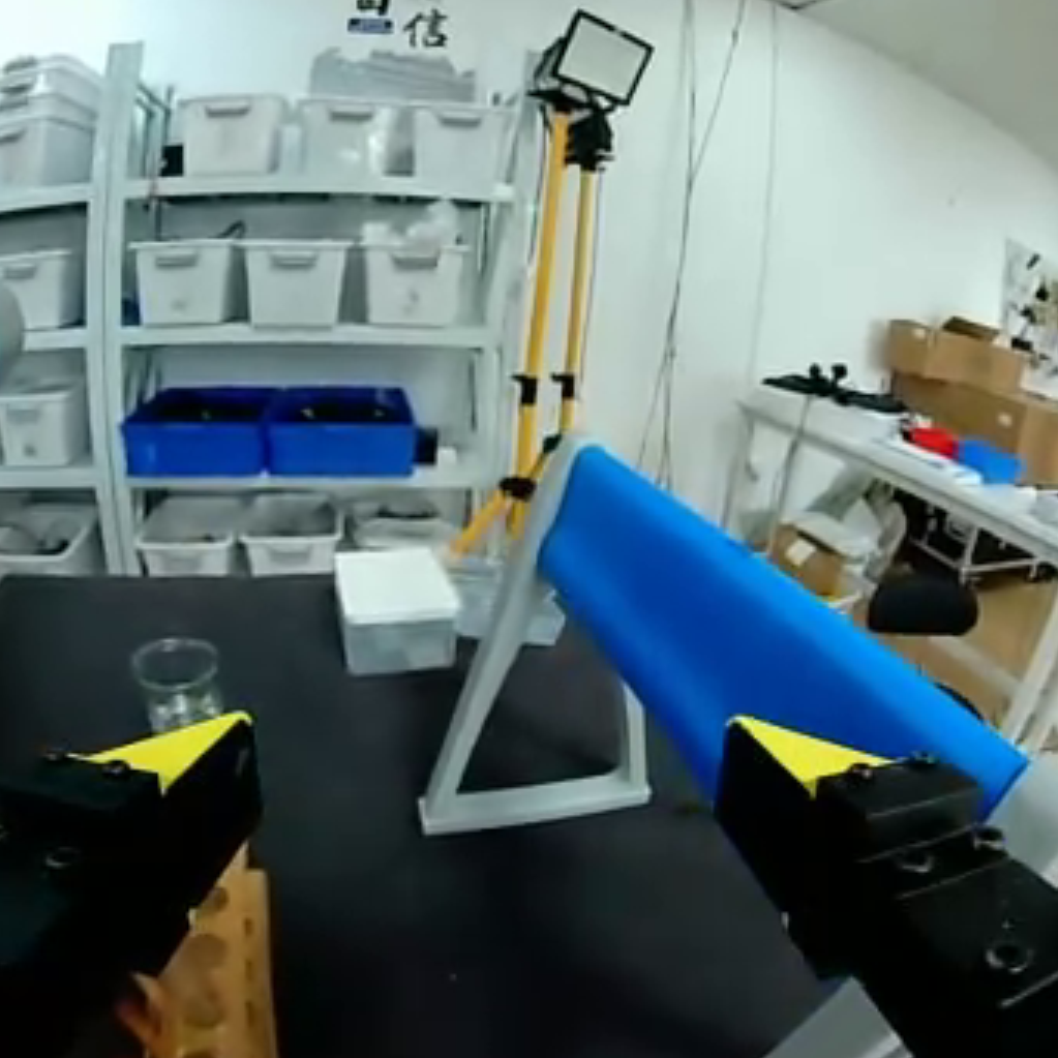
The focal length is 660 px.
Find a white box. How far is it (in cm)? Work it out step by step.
Location: (398, 600)
Edge pixels: (341, 616), (461, 602)
Span in pixels = √((461 - 341)² + (616 - 602)²) = 121 px
Actual span ≈ 10.8 cm
Depth = focal length × actual span / span in pixels = 660 × 10.8 / 121 = 58.9 cm
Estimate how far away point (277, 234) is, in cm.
196.6
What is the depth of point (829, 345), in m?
2.779
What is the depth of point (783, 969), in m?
0.284
